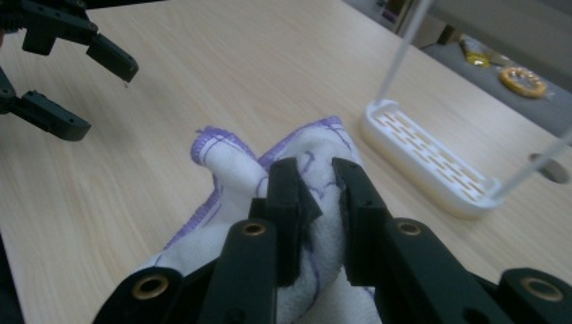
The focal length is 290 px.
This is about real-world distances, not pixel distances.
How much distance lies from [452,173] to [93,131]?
367 millimetres

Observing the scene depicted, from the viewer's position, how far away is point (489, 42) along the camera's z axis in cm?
136.8

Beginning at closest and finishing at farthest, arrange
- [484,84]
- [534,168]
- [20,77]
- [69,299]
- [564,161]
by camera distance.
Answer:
[69,299]
[534,168]
[20,77]
[564,161]
[484,84]

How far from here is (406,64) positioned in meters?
0.474

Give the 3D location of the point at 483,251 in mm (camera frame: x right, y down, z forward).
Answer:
(186, 83, 271)

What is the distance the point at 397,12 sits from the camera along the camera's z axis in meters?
2.114

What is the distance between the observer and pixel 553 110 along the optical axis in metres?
1.713

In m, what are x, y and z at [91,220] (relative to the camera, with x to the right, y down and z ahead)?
(-0.151, 0.045, 0.226)

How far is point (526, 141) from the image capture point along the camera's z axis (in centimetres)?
39.8

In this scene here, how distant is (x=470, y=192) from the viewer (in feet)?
0.981

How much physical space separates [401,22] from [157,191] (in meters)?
1.721

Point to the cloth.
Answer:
(225,158)

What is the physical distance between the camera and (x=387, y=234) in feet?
0.228

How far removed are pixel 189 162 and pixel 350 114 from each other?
0.666 feet

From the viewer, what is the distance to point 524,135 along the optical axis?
0.404m

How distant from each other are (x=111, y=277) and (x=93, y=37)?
0.644ft

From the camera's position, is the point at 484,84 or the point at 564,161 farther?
the point at 484,84

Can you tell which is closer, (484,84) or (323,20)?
(323,20)
